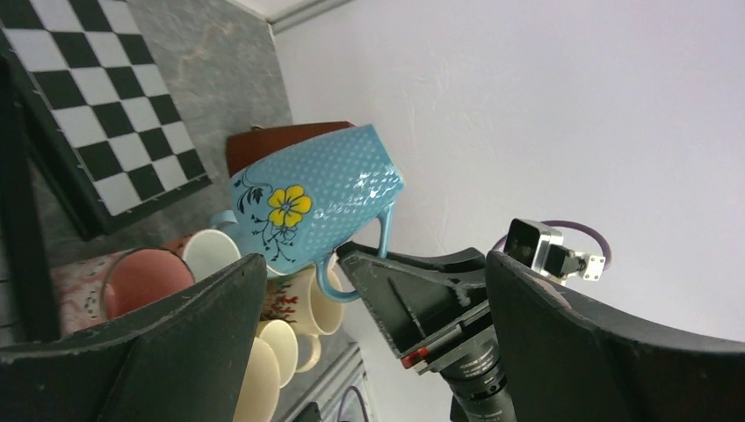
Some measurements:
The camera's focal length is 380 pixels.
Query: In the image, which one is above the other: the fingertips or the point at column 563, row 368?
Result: The fingertips
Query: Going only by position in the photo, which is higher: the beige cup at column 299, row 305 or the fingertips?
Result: The fingertips
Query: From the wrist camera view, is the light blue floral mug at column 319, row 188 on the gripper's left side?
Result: Yes
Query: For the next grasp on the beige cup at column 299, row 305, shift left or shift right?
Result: Left
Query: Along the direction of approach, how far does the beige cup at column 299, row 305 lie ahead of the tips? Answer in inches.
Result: 5.5 inches
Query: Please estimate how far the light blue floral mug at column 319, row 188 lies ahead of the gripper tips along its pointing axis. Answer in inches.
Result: 3.3 inches
